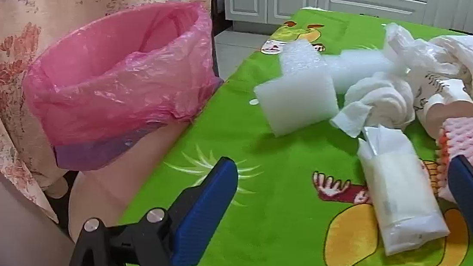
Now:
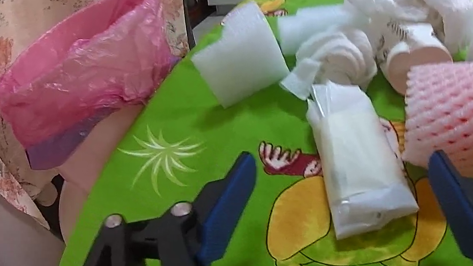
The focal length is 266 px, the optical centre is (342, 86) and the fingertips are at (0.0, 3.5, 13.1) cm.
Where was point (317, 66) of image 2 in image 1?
[367, 110]
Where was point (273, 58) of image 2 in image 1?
[327, 98]
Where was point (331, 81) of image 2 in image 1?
[382, 125]
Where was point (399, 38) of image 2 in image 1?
[435, 90]
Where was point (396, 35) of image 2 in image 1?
[433, 87]
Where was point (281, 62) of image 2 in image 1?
[334, 102]
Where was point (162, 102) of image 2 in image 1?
[209, 122]
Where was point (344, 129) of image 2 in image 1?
[393, 167]
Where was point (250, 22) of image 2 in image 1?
[306, 61]
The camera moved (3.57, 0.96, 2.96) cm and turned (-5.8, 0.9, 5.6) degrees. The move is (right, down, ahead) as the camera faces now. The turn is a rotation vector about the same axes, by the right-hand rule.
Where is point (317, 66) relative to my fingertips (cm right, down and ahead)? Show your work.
Same point in image 1: (367, 110)
Lens distortion: small
With the camera's turn undone = (367, 110) rotated by (5.8, -0.9, -5.6) degrees = (364, 81)
Shift in x = 364 − 317 = 47 px
Pixels from centre = 364 − 342 = 22 px
Depth = (focal length × move right − pixels from centre × move ahead) / shift = (266 × 3.57 − 22 × 2.96) / 47 = (949.62 − 65.12) / 47 = 884.5 / 47 = 18.8 cm
Right of the camera = (x − centre x) × depth / focal length = (317 − 342) × 18.8 / 266 = -1.8 cm
Down from the camera = (y − centre y) × depth / focal length = (66 − 86) × 18.8 / 266 = -1.4 cm
Offset = (right, down, depth) − fingertips = (-1.8, -1.4, 18.8) − (0.0, 3.5, 13.1) = (-1.8, -4.9, 5.7) cm
Between the fingers? no
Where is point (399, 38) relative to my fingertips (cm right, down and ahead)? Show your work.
Same point in image 1: (435, 90)
Lens distortion: too large to triangulate
Depth ≈ 20.0 cm
Right of the camera = (x − centre x) × depth / focal length = (399 − 342) × 20.0 / 266 = 4.3 cm
Down from the camera = (y − centre y) × depth / focal length = (38 − 86) × 20.0 / 266 = -3.6 cm
Offset = (right, down, depth) − fingertips = (4.3, -3.6, 20.0) − (0.0, 3.5, 13.1) = (4.3, -7.1, 6.9) cm
Between the fingers? no
